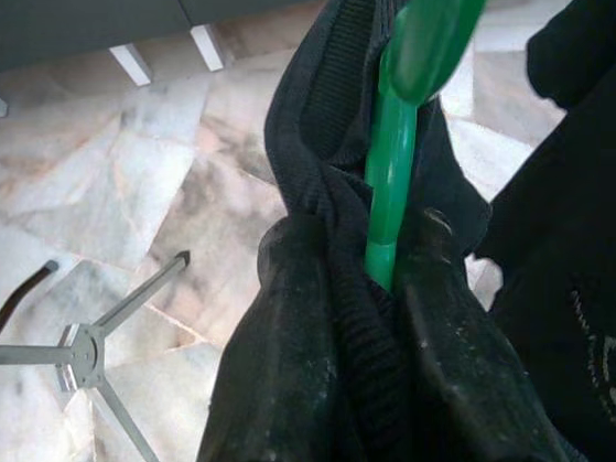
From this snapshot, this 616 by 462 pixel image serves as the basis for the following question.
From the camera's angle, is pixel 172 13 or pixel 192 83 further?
pixel 192 83

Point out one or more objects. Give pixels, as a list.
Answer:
- green hanger [391,174]

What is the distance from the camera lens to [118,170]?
1.013 meters

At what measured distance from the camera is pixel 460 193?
0.426ft

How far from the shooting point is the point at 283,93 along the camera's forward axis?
10.7 cm

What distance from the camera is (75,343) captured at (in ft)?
1.770

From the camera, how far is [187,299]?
2.854ft

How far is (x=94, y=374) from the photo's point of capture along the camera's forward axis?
0.563 m

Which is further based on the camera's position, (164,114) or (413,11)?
(164,114)

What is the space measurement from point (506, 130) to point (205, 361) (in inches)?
29.76

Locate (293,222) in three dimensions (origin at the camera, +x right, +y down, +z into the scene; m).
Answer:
(-0.003, -0.002, 0.087)

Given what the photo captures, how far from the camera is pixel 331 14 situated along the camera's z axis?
100 millimetres

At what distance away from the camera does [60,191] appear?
40.10 inches

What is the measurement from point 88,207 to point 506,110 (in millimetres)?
936

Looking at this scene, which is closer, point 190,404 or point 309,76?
point 309,76

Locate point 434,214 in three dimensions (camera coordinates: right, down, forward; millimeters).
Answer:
(26, -3, 92)

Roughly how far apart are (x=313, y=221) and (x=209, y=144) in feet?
3.139

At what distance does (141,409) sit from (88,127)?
675 millimetres
